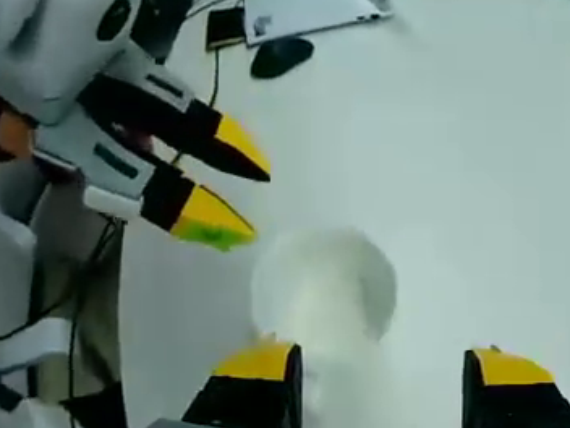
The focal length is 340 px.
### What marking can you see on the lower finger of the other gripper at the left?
A green smudge near its tip

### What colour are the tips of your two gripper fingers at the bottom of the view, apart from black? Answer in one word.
Yellow

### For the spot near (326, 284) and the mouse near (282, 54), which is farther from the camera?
the mouse

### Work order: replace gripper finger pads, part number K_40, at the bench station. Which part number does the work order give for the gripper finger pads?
The work order gives part number K_40.

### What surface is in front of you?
A smooth white tabletop

